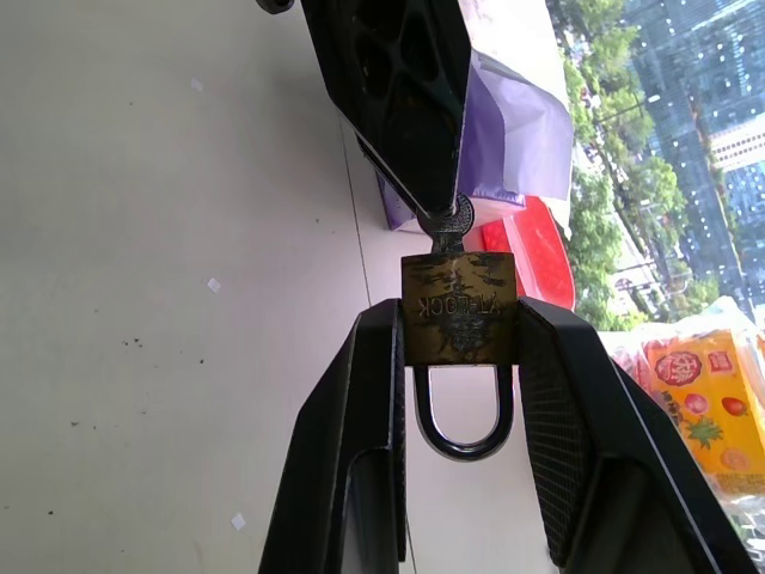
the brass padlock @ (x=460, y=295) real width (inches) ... 0.9
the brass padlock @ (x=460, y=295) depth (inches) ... 3.7
